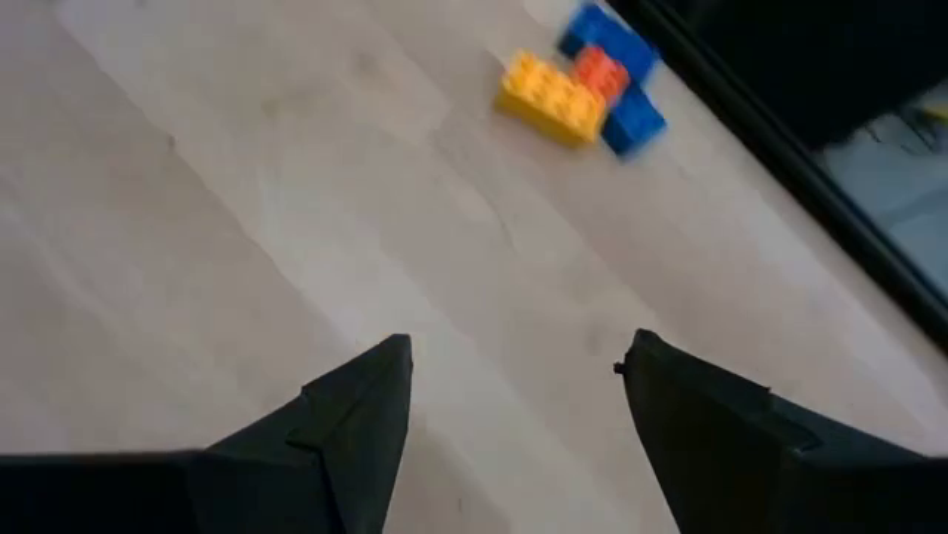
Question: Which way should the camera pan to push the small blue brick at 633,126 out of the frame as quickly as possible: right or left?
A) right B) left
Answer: B) left

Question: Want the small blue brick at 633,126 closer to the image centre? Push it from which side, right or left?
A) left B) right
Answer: B) right

